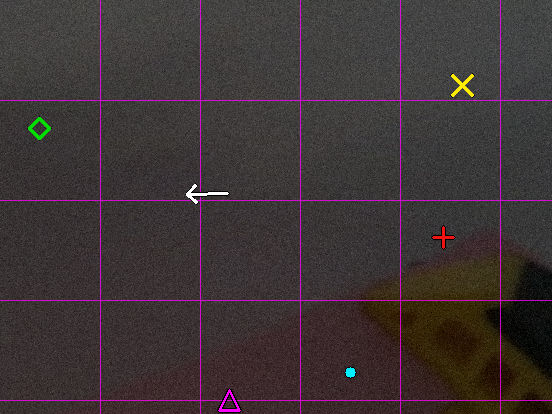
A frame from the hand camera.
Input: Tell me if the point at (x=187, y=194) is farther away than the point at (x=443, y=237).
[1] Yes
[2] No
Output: 2
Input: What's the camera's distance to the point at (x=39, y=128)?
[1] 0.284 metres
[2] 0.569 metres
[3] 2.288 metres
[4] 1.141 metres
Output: 1
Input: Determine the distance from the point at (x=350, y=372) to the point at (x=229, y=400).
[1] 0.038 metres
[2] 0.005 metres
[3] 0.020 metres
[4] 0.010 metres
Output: 1
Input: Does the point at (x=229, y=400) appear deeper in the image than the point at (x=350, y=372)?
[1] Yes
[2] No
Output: 2
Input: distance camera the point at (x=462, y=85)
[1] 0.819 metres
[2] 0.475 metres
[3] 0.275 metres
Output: 2
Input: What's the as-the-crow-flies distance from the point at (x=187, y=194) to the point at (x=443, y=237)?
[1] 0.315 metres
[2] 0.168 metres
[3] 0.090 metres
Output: 2
